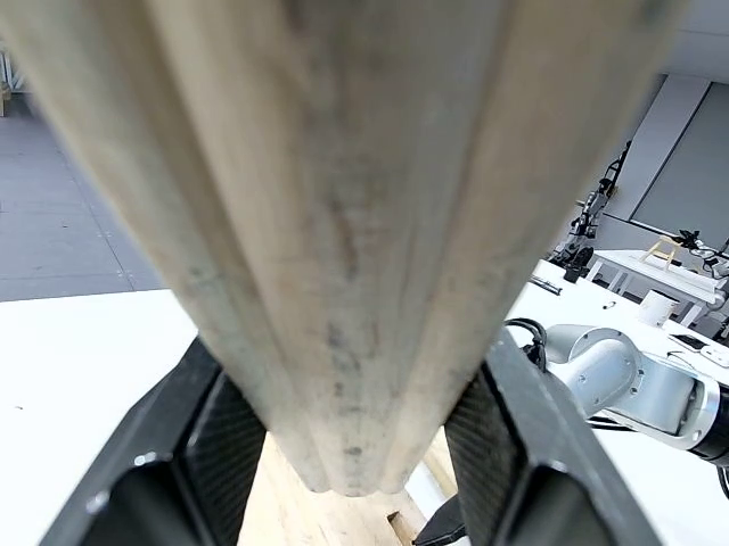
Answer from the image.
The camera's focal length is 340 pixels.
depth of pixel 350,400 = 6 cm
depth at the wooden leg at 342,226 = 4 cm
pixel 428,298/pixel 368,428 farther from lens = pixel 368,428
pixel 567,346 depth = 27 cm
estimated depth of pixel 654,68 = 3 cm
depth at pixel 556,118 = 3 cm
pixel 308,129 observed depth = 3 cm
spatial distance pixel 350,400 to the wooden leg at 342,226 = 4 cm
